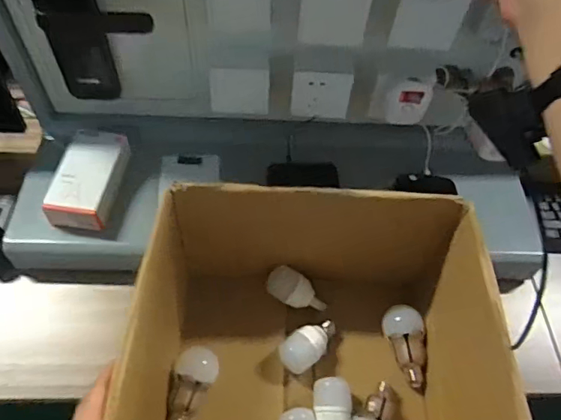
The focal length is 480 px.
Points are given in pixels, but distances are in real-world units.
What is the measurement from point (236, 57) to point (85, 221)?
333 millimetres

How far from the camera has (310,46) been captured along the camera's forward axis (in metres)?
0.668

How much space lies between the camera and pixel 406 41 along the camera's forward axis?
65.1 cm

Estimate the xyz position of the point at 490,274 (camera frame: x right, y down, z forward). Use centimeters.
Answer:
(23.5, 7.2, 54.2)

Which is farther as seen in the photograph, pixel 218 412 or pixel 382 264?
pixel 382 264

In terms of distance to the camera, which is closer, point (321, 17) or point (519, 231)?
point (321, 17)

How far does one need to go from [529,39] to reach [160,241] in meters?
0.424

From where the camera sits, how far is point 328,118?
77.4 cm

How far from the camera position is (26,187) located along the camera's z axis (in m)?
0.791

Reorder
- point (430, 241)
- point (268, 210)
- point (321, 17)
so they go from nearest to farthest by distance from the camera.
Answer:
point (321, 17) < point (430, 241) < point (268, 210)

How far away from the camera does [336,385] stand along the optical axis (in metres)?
0.649

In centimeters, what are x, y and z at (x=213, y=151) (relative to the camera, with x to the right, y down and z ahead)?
(-11.5, -10.0, 83.3)

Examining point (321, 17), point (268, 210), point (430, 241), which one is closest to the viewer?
point (321, 17)

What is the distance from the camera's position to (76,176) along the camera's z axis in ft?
2.437

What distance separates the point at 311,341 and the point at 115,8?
54.1cm

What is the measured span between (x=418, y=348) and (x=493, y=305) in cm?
18.5

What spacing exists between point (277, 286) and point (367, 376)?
8.35 inches

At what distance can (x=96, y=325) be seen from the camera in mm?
751

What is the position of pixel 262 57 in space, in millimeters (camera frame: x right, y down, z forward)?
(-25, -220, 699)

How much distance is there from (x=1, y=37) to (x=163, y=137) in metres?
0.272

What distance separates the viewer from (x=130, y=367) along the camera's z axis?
1.576ft

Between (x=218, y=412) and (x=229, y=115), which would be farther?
(x=229, y=115)

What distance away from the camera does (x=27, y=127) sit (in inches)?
34.41
